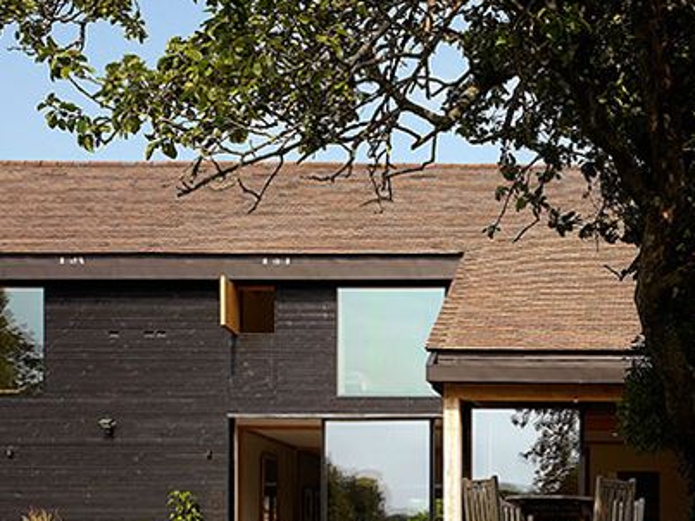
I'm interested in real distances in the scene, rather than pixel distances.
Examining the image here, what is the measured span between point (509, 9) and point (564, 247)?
11.9 m

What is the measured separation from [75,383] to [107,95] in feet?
50.3

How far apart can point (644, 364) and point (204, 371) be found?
38.1 ft

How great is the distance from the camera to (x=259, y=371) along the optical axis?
26279 millimetres

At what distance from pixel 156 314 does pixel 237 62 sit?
15.9 m

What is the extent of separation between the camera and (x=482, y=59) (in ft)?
44.2

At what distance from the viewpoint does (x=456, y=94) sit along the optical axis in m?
13.7

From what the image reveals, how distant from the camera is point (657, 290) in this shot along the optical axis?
13429 millimetres

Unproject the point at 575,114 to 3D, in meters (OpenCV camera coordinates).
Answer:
(1.82, -1.17, 13.87)

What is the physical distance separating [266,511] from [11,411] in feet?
14.4

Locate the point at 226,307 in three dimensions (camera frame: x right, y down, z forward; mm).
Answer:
(-1780, 702, 25824)

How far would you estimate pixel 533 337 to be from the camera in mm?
21323

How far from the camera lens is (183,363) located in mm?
26447

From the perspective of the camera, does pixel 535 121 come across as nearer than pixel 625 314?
Yes

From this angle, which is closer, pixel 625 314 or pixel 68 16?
pixel 68 16

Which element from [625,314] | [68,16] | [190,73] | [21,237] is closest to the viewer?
[190,73]

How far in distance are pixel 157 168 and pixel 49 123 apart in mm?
16523

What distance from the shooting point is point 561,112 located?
14.3 m

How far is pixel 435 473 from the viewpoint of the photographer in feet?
82.3

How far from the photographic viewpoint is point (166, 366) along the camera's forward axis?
1042 inches

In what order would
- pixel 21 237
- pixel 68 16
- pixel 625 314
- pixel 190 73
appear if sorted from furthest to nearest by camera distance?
1. pixel 21 237
2. pixel 625 314
3. pixel 68 16
4. pixel 190 73

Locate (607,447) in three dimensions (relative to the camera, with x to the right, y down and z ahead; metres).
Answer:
(3.44, 2.48, 22.79)
